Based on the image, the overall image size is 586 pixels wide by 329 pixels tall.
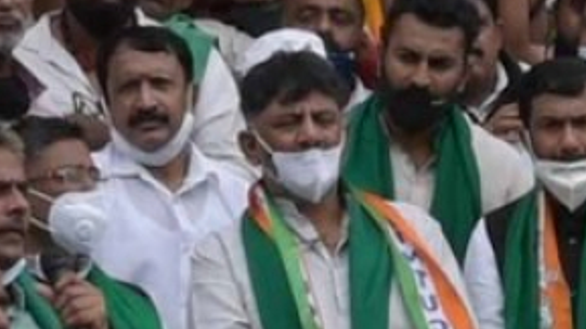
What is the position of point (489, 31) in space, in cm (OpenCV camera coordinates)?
(55, -37, 1327)

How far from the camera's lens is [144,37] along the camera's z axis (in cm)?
1220

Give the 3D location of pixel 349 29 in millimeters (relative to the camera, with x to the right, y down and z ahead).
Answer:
(162, -384, 13574)

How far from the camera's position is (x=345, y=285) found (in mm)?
11846

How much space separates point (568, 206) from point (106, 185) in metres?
1.19

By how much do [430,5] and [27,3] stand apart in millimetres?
1061

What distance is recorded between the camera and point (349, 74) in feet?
44.2

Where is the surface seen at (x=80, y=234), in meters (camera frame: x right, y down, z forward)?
(-0.51, 0.17, 11.45)

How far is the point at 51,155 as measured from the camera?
1165cm

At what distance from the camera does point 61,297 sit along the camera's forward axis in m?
11.1

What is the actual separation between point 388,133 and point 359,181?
167 millimetres

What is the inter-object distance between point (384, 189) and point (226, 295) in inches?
33.6

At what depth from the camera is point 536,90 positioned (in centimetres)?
1234

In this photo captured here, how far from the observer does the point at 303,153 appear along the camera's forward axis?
11.8m

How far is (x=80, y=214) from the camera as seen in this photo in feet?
37.5

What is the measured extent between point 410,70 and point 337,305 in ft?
3.02

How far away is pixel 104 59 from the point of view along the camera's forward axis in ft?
40.4

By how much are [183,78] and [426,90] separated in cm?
68
